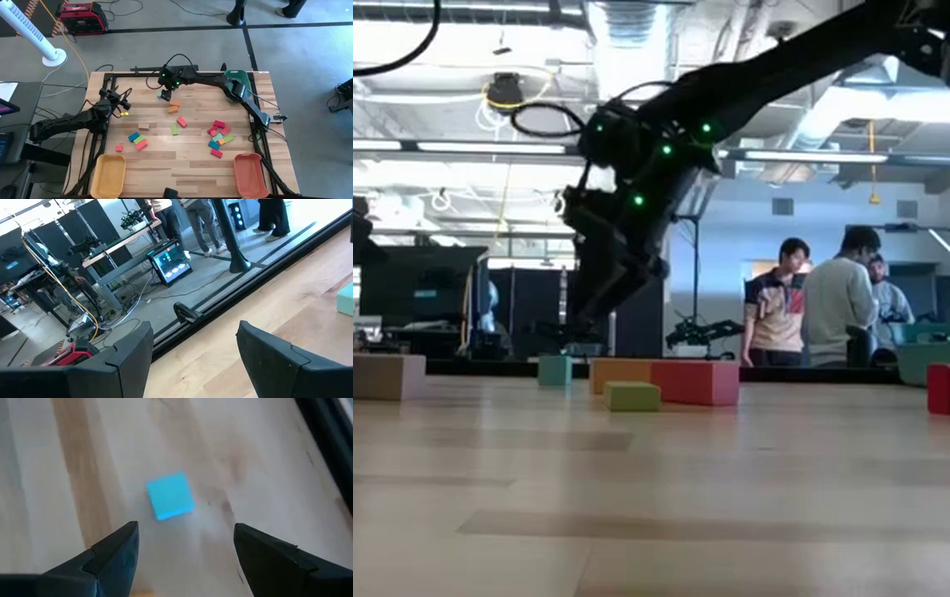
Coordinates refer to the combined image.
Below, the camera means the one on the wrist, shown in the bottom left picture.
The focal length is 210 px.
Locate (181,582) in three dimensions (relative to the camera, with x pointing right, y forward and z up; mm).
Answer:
(4, 175, -70)

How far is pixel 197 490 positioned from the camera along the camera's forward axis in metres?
0.189

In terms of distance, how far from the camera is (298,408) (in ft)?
0.661

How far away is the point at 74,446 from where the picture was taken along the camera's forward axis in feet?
0.654

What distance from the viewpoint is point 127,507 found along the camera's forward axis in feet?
0.614

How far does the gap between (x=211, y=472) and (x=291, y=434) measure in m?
0.083

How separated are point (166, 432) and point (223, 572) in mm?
137

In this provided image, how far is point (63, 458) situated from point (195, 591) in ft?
0.565

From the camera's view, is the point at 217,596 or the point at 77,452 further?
the point at 77,452

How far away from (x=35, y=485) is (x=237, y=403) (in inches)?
8.27

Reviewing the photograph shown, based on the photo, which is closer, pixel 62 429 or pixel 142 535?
pixel 142 535

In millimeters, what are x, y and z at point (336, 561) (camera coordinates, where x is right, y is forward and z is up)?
(131, 175, -53)

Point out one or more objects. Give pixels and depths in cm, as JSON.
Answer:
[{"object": "small teal block", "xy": [170, 496], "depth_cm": 16.3}]

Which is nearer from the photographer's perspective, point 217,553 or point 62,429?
point 217,553

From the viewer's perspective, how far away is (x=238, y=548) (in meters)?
0.103

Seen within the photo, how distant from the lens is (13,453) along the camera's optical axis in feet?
0.653

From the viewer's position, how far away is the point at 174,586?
17.4 cm

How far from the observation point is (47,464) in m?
0.196
